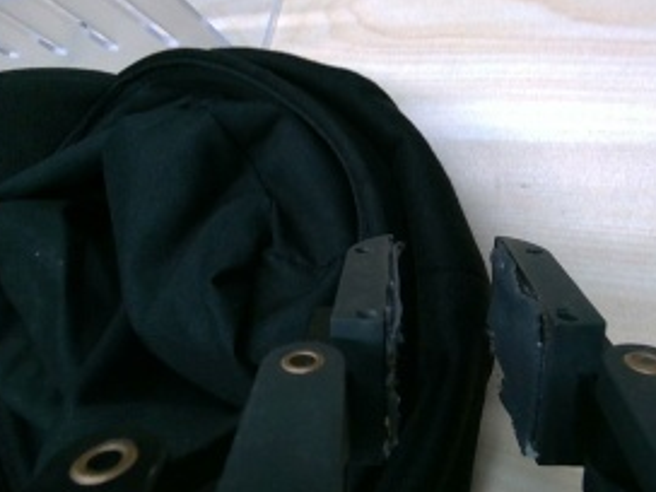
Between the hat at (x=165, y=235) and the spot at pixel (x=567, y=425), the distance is 5.6 inches.
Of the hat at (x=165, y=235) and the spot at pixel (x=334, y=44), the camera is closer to the hat at (x=165, y=235).
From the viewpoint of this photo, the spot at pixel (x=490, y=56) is 8.2 inches away.
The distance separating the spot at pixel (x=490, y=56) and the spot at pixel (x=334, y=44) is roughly 3.0 inches.
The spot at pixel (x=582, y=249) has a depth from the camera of 6.8 inches.
